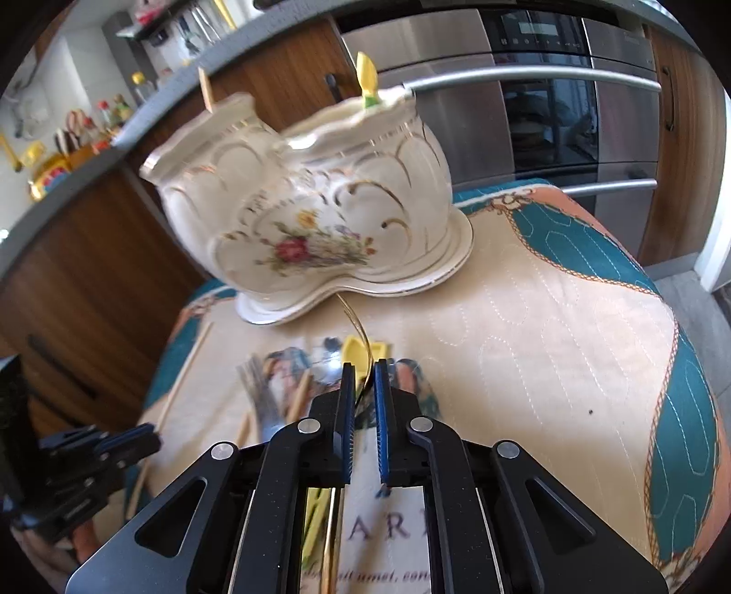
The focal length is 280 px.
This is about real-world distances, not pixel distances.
A straight line from the spot at x=522, y=424 to the spot at x=172, y=447 would be 23.7 cm long.
The depth of the spot at x=395, y=284 is 16.1 cm.
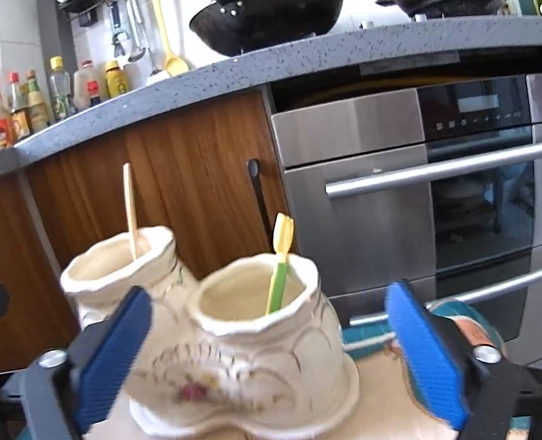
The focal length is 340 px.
A straight line from the spot at x=426, y=416 to the spot at x=428, y=174 would be 28.5 cm long.
The depth of the spot at x=137, y=124 is 44.2 cm.
